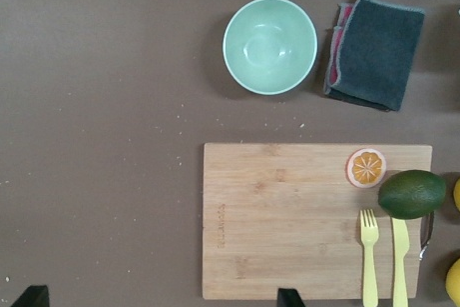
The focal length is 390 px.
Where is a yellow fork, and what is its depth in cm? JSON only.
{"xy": [367, 219], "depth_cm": 55.7}
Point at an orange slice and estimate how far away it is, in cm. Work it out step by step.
Location: (365, 164)
Edge pixels: (346, 168), (385, 168)
Size in pixels = 385 - 346 = 39 px
True size ≈ 5.6 cm
Depth = focal length * true size / size in pixels = 390 * 5.6 / 39 = 56.0 cm
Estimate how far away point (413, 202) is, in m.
0.50
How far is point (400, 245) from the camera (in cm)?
56.7
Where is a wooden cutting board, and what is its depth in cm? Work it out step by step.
Location: (281, 204)
Edge pixels: (316, 298), (317, 144)
Size in pixels = sqrt((317 - 316)^2 + (298 - 144)^2) = 154 px
True size ≈ 23.5 cm
Depth = focal length * true size / size in pixels = 390 * 23.5 / 154 = 59.5 cm
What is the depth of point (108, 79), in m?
0.55
